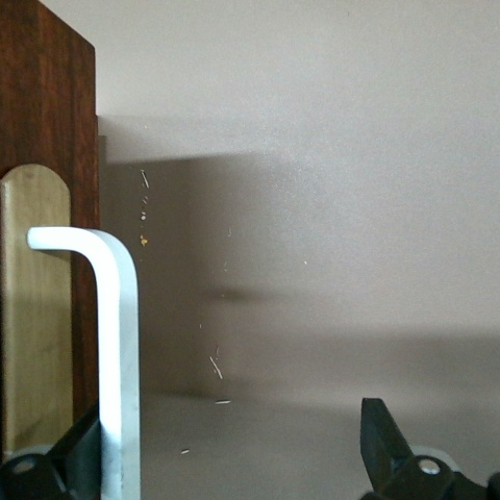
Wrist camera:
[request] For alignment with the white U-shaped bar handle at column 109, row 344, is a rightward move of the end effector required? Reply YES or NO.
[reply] NO.
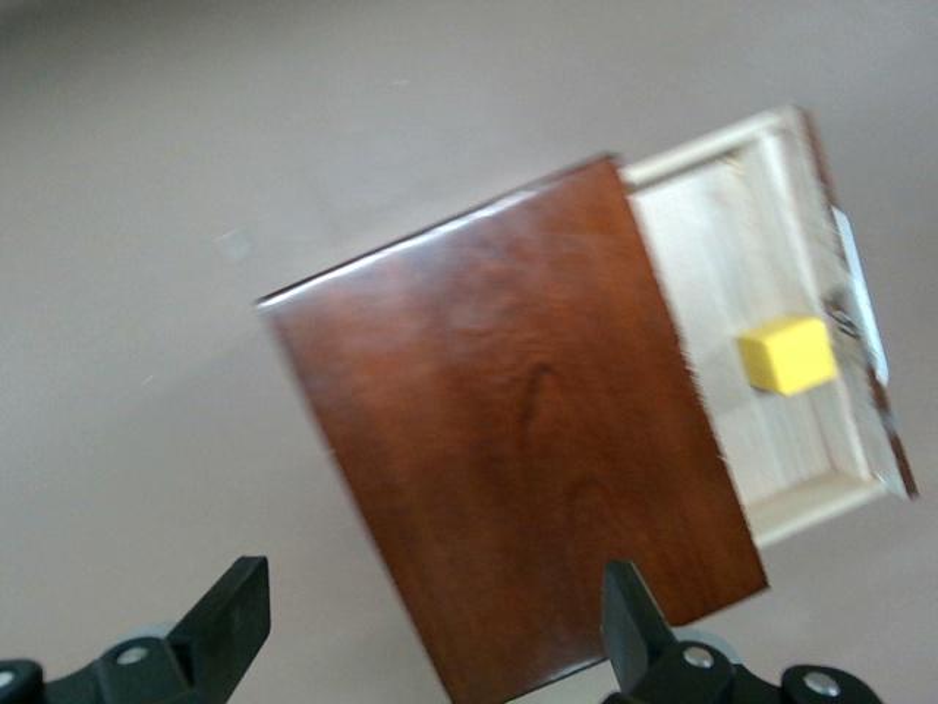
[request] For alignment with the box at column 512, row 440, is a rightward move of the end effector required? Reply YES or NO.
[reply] YES.
